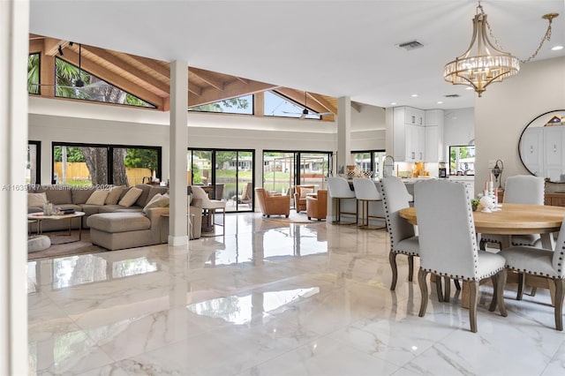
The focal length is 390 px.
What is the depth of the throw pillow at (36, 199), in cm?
769.3
